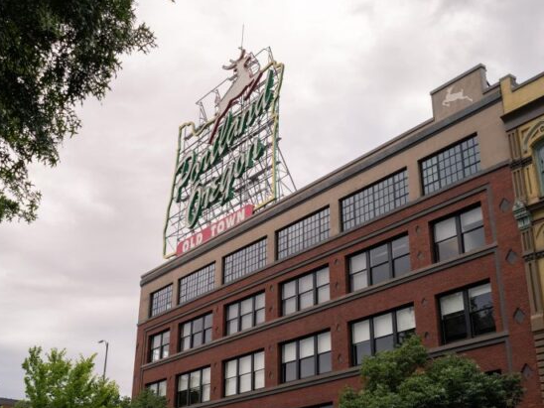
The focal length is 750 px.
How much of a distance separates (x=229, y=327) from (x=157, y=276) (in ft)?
35.9

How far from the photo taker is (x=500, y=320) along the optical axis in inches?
1164

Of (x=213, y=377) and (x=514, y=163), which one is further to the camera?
(x=213, y=377)

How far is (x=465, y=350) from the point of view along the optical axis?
30.5 metres

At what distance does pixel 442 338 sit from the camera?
32125 mm

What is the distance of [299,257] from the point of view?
138ft

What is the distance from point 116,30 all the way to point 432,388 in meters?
14.6

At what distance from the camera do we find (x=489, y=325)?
30.3m

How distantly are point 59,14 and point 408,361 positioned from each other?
1706 cm

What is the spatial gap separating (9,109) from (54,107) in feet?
4.00

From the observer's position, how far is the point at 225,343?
46236 mm

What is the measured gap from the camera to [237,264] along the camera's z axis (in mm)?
47790

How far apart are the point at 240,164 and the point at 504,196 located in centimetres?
2252

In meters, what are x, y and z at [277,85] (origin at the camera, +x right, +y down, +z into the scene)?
(0.36, -7.93, 50.03)

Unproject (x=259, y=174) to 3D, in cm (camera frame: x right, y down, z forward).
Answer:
(-81, -194, 4860)

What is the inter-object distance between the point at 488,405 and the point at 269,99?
3003 cm

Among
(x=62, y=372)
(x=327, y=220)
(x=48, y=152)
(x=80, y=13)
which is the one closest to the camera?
(x=80, y=13)

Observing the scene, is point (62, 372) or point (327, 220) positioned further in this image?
point (327, 220)

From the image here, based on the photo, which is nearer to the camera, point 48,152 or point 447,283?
point 48,152

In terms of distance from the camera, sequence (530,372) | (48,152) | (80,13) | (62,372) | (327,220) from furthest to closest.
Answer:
(327,220)
(62,372)
(530,372)
(48,152)
(80,13)

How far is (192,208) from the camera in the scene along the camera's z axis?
178ft

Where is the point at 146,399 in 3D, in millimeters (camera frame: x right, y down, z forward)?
(-7411, 11536, 44049)

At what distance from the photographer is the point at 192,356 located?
4898 cm
